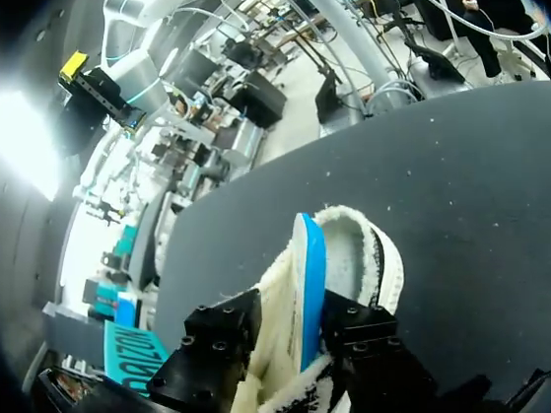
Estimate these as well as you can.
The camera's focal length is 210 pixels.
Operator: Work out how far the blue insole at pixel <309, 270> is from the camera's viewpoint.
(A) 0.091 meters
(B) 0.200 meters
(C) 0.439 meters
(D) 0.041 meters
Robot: (A)
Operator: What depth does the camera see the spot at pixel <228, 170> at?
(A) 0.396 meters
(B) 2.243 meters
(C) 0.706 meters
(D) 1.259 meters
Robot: (B)
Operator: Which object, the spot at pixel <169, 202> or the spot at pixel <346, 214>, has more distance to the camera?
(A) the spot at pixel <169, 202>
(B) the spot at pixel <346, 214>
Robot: (A)
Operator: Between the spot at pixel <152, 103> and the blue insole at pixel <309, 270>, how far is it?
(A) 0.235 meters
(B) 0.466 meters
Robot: (B)
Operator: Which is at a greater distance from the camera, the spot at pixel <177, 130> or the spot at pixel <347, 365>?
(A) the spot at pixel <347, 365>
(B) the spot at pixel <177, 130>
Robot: (B)
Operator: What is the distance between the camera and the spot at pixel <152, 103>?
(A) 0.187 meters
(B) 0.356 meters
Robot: (B)
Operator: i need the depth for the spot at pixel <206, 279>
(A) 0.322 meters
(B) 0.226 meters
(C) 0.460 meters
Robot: (A)
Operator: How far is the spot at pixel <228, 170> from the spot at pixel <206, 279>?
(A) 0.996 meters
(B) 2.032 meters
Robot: (B)
